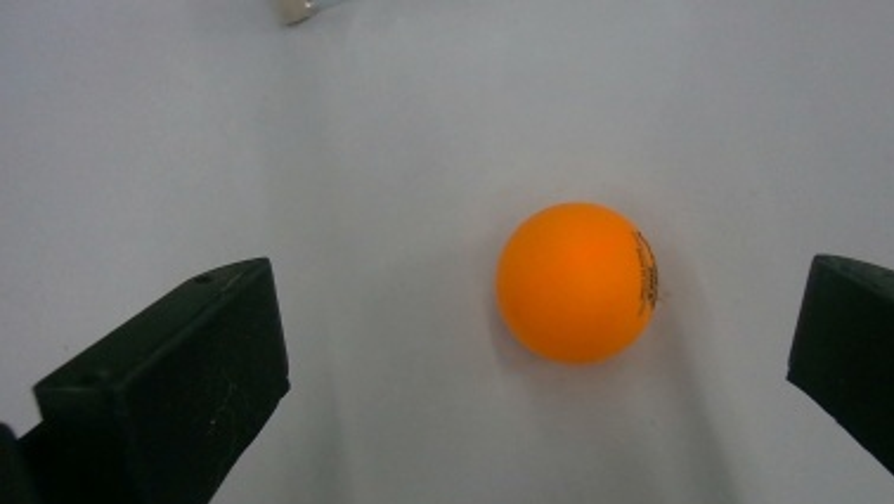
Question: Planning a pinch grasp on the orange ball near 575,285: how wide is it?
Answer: 3.7 centimeters

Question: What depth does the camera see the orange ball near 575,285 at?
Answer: 11.6 centimeters

